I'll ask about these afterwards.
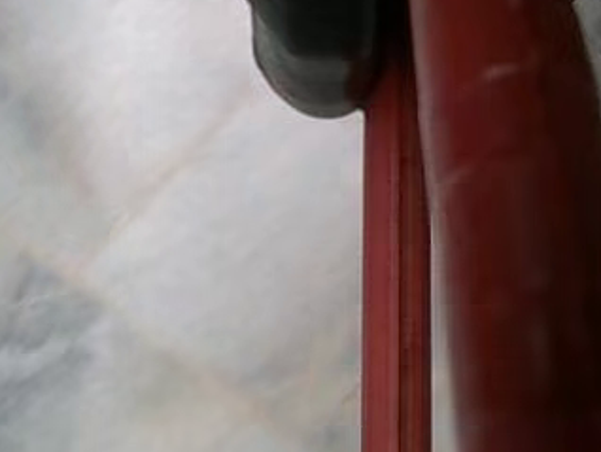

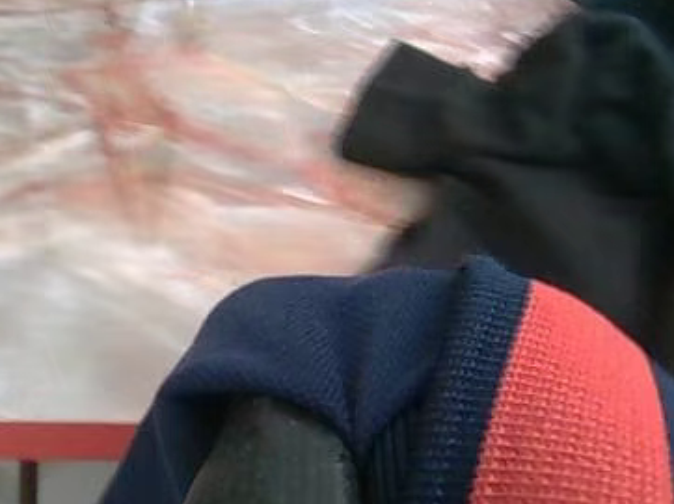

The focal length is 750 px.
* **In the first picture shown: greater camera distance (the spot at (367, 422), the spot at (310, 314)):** the spot at (310, 314)
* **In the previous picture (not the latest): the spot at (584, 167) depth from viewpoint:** 2.0 in
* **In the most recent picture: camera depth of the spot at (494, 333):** 2.7 in
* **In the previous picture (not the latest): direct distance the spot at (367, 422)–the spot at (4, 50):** 23.8 in
